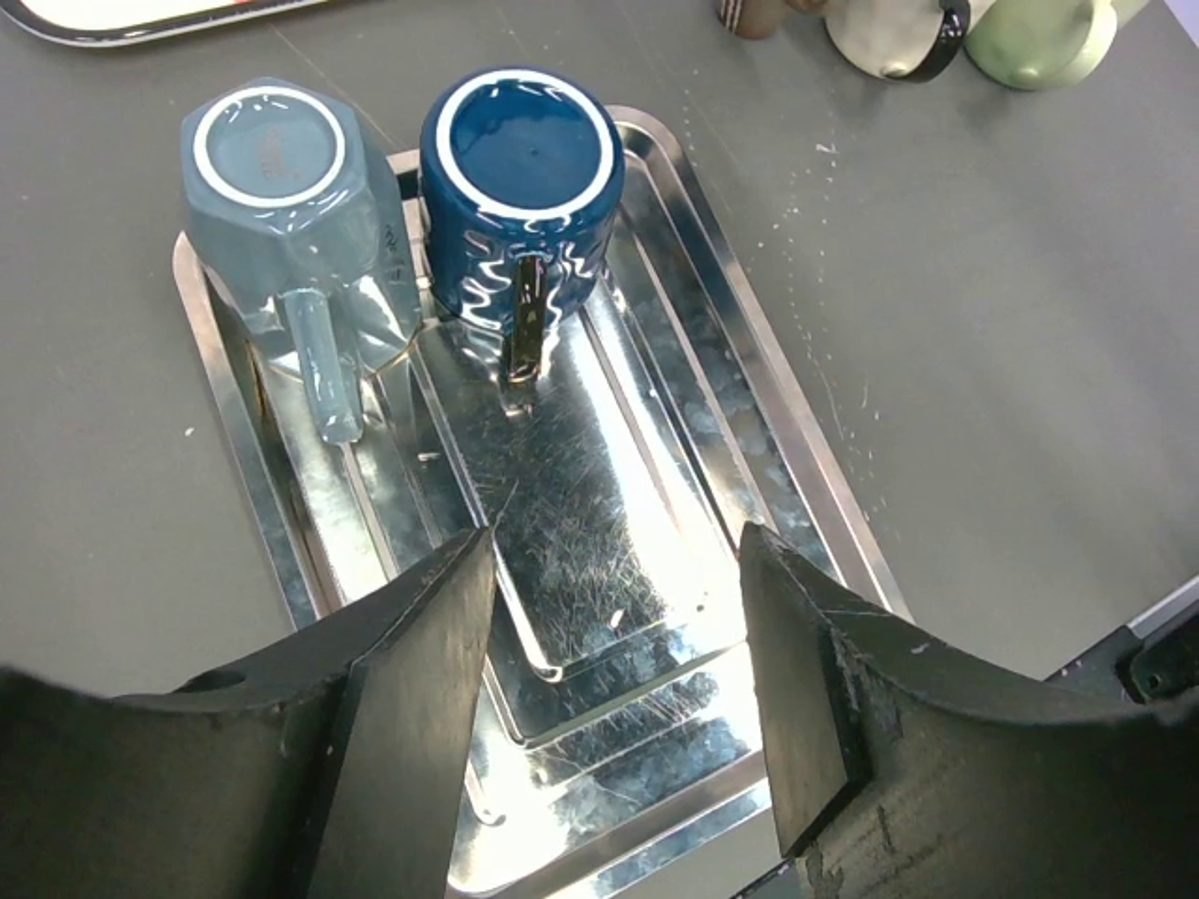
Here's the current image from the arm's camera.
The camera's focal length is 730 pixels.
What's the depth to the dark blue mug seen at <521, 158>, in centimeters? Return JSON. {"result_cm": 28.9}
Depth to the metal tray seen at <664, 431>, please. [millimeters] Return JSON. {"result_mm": 362}
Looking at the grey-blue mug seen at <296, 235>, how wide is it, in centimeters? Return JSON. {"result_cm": 7.6}
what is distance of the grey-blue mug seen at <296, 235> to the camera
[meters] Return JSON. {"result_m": 0.239}
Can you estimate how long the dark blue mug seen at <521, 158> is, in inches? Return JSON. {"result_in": 5.1}
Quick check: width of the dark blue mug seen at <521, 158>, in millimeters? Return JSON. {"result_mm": 76}
